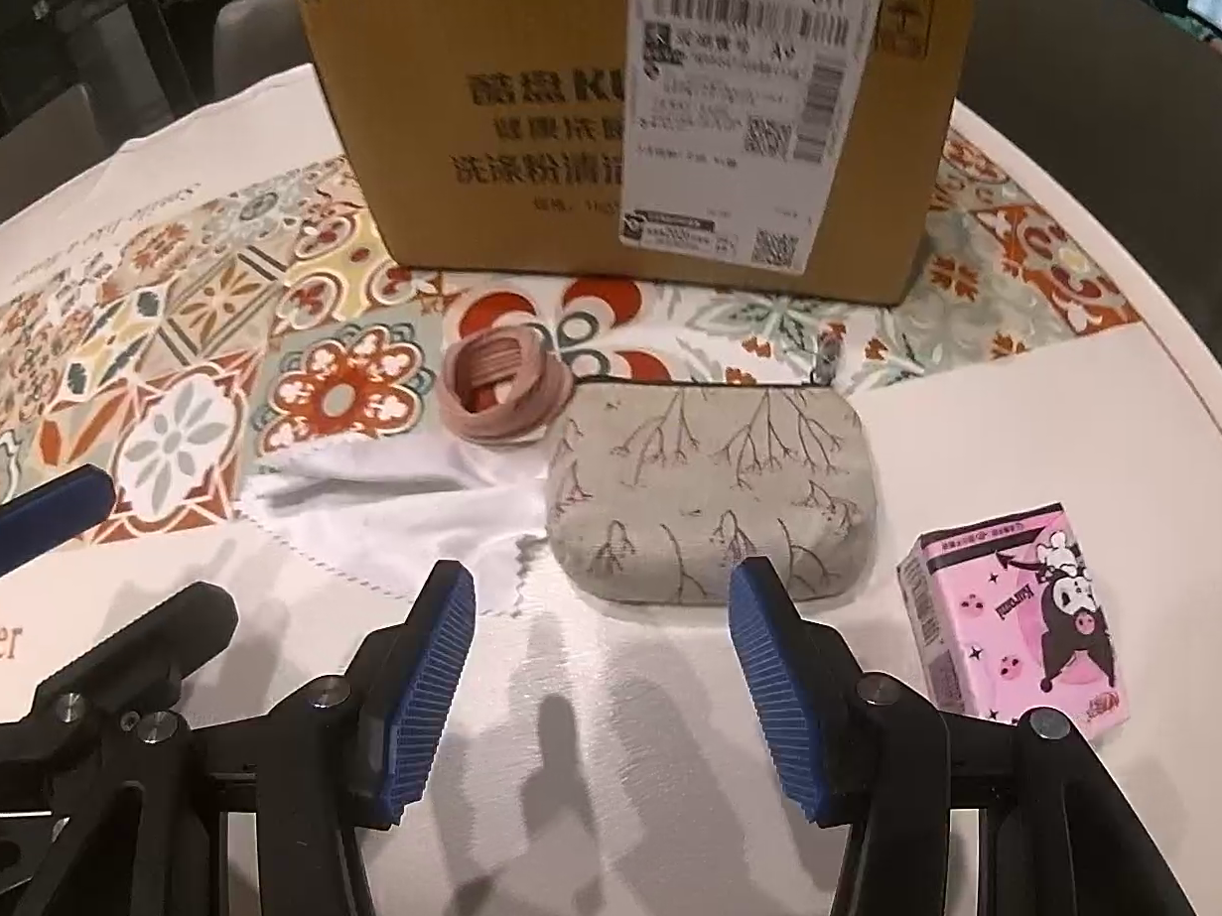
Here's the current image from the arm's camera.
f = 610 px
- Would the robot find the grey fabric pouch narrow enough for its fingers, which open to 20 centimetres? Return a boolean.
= true
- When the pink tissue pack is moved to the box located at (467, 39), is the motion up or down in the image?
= up
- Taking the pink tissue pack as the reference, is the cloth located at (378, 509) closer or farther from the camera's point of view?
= farther
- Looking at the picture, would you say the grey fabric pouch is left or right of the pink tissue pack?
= left
